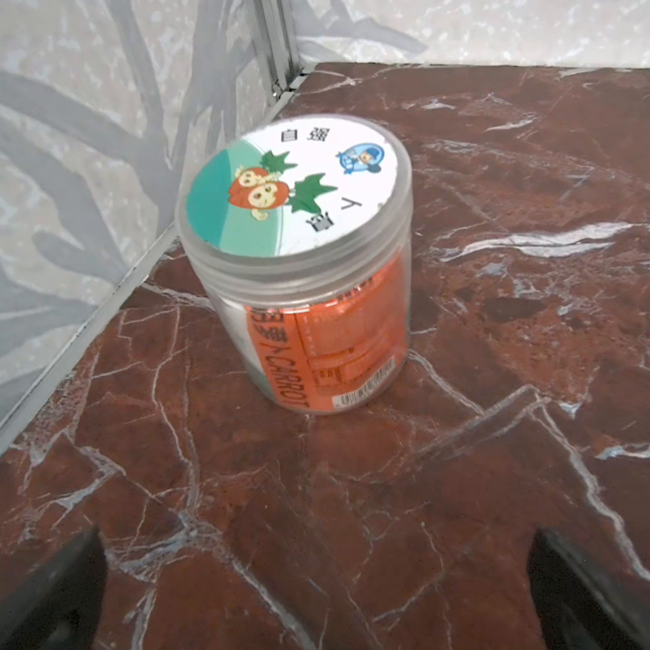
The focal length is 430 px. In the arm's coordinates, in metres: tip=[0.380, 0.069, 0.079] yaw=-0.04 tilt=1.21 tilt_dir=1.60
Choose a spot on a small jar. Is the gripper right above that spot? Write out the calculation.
Small jar: pixel (293, 212)
Spot straight below the gripper: (348, 617)
Gap right in the image ≈ -0.004 m
Gap up in the image ≈ 0.090 m
Image right, in the arm's axes = (cos(yaw), sin(yaw)) = (cos(-0.04), sin(-0.04)) = (0.999, -0.040)
Image up, in the arm's axes = (-sin(yaw), cos(yaw)) = (0.040, 0.999)
Move = gap right × image right + gap up × image up = -0.004 × (0.999, -0.040) + 0.090 × (0.040, 0.999) = (0.000, 0.090) m
New position = tip + move = (0.380, 0.069) + (0.000, 0.090) = (0.380, 0.159) m
Distance to move = √(0.000² + 0.090²) = 0.090 m
Lined up (within 0.02 m)? 0.090 ≥ 0.02, so no
